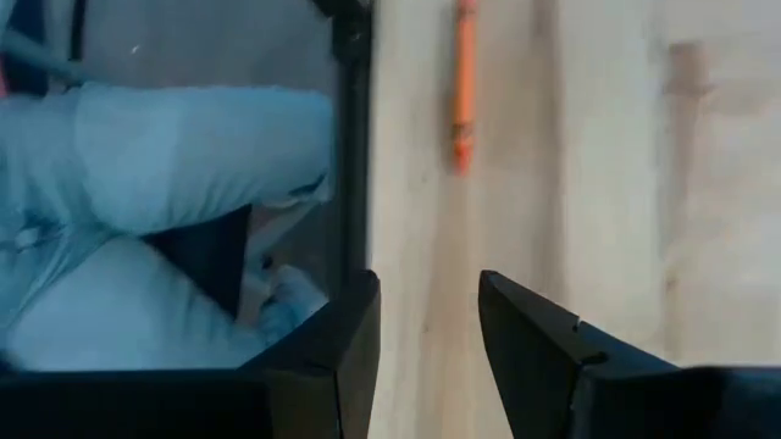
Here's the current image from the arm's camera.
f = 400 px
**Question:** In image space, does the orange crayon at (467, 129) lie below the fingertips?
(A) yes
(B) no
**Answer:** B

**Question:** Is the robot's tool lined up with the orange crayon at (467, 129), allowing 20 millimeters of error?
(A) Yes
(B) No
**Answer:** B

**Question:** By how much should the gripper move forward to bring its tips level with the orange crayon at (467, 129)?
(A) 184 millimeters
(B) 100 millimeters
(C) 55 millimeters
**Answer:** B

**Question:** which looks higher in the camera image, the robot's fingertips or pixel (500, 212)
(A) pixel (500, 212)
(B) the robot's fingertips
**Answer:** A

